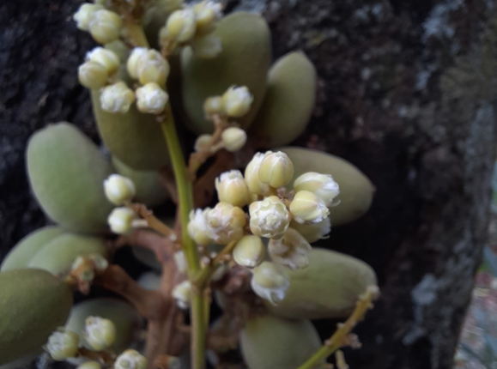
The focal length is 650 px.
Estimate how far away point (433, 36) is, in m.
0.183
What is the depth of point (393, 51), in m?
0.183
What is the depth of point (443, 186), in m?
0.190
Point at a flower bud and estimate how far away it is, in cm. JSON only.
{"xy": [318, 186], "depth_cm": 10.6}
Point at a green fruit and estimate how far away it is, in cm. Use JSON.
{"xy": [228, 68], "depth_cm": 14.3}
